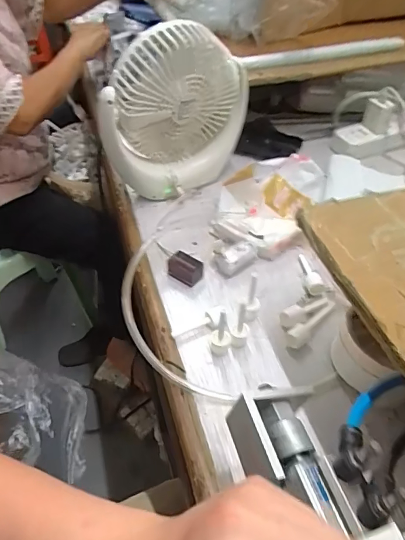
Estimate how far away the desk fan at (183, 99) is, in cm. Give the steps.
Edges: (171, 20), (170, 197)
Actual size ≈ 23.3 cm
Size in pixels = √((171 − 170)² + (197 − 20)²) = 177 px
Focal length ≈ 430 px
Depth = focal length × actual size / size in pixels = 430 × 23.3 / 177 = 56.6 cm
